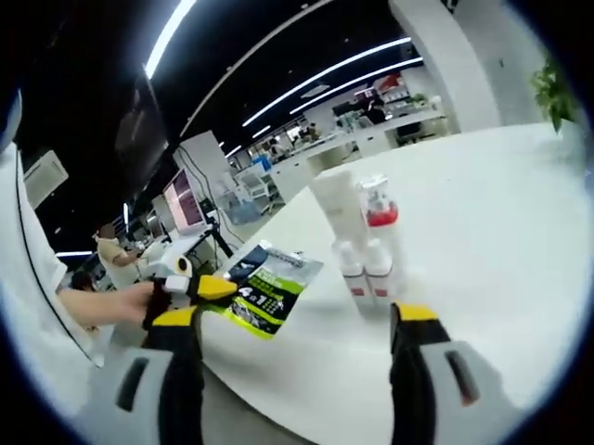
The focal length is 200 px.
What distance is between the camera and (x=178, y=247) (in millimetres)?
644

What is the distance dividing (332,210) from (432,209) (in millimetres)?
278

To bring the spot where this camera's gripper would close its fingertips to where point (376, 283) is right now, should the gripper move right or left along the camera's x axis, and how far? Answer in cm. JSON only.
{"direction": "right", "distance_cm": 8.0}

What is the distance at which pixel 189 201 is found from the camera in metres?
0.658

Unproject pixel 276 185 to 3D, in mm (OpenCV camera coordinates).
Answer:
(-328, -610, 3305)

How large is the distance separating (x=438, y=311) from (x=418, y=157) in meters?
0.705

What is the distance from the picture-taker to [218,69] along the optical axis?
223.8 centimetres

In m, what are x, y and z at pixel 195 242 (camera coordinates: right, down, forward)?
(-0.341, 0.072, 0.602)

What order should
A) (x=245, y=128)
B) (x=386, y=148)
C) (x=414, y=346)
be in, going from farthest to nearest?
(x=245, y=128), (x=386, y=148), (x=414, y=346)

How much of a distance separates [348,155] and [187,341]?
4328 millimetres

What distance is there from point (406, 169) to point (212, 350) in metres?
0.797

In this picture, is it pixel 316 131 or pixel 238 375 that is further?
pixel 316 131

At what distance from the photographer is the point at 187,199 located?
667 millimetres

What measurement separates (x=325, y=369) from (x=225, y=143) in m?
5.795

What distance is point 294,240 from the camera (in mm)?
559

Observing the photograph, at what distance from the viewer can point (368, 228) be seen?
0.224m

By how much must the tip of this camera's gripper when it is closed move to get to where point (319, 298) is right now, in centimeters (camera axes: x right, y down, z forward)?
(3.1, 7.7, 18.8)

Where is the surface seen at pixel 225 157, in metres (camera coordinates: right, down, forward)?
(-1.862, -1.707, 4.746)

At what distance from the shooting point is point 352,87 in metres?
4.381

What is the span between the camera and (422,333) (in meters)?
0.062

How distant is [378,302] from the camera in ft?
0.700

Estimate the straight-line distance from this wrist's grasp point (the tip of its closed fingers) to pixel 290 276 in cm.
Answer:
10.8

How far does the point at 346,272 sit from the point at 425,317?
143 mm

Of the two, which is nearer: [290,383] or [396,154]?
[290,383]

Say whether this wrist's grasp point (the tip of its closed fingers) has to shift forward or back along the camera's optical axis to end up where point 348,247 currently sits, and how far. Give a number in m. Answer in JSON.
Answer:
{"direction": "forward", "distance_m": 0.081}

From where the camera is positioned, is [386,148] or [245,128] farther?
[245,128]

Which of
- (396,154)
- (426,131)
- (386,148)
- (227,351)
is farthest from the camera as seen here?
(426,131)
